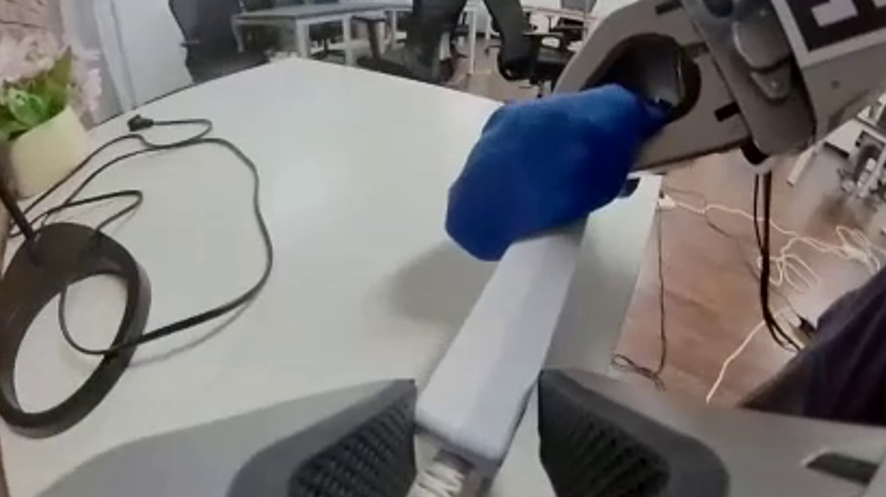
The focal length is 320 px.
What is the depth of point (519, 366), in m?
0.107
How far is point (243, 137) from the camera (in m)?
0.335
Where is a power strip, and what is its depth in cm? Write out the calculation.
Location: (502, 323)
Edge pixels: (465, 321), (547, 356)
Span in the image = √((547 − 465)² + (356 − 321)²) = 89 px
Real span ≈ 3.0 cm
Depth = focal length × real span / span in the image = 320 × 3.0 / 89 = 10.8 cm
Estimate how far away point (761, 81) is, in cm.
11.3
